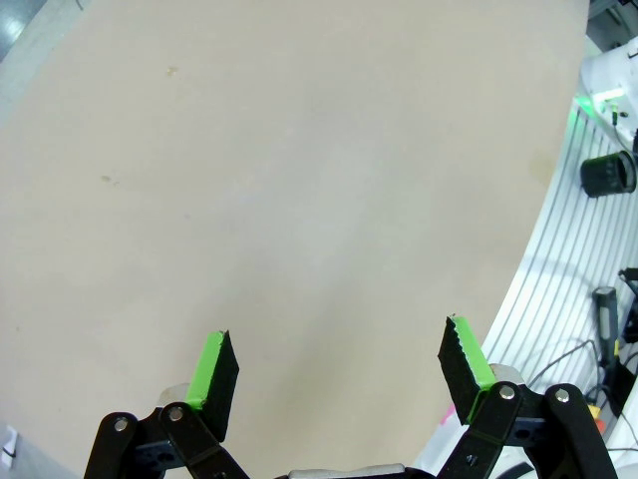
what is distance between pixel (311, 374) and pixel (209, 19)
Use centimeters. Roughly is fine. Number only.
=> 39
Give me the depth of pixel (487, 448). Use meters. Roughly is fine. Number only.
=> 0.07
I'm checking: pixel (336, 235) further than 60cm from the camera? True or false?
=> False.
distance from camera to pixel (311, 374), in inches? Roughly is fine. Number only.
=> 13
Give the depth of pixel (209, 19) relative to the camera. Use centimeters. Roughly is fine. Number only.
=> 33
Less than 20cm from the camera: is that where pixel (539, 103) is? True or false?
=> False.
